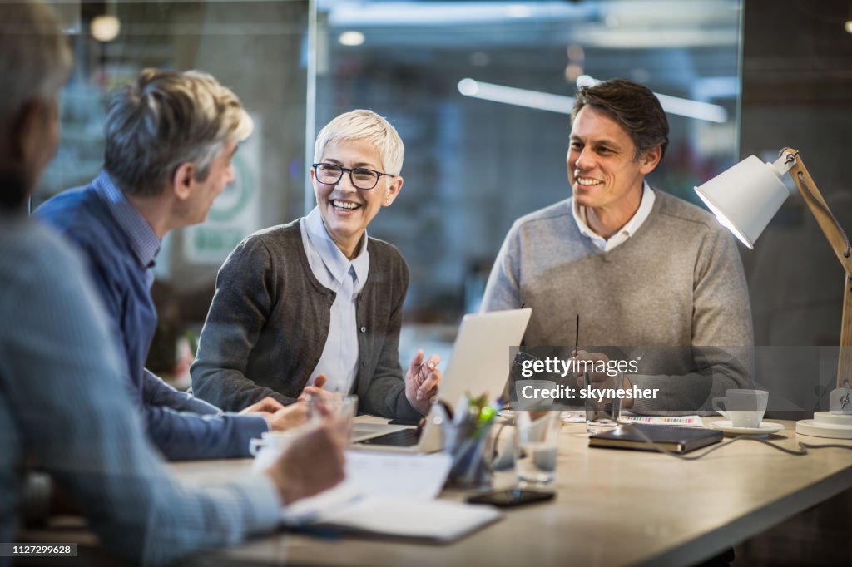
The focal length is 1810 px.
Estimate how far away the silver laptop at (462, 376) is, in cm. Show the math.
Opposite edges: (528, 308), (402, 452)
True span: about 28.9 cm
Span in pixels = sqrt((528 - 402)^2 + (452 - 308)^2) = 191 px
Distance = focal length * true span / span in pixels = 1810 * 28.9 / 191 = 273.9 cm
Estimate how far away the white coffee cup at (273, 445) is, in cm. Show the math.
Opposite edges: (249, 447), (292, 435)
True span: about 6.7 cm
Span in pixels = sqrt((292 - 249)^2 + (447 - 435)^2) = 45 px
Distance = focal length * true span / span in pixels = 1810 * 6.7 / 45 = 269.5 cm
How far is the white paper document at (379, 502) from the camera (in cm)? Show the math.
Opposite edges: (297, 502), (493, 523)
True span: about 26.3 cm
Span in pixels = sqrt((493 - 297)^2 + (523 - 502)^2) = 197 px
Distance = focal length * true span / span in pixels = 1810 * 26.3 / 197 = 241.6 cm
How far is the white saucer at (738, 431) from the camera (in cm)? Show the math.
Opposite edges: (705, 426), (784, 429)
True span: about 13.4 cm
Span in pixels = sqrt((784 - 705)^2 + (429 - 426)^2) = 79 px
Distance = focal length * true span / span in pixels = 1810 * 13.4 / 79 = 307.0 cm
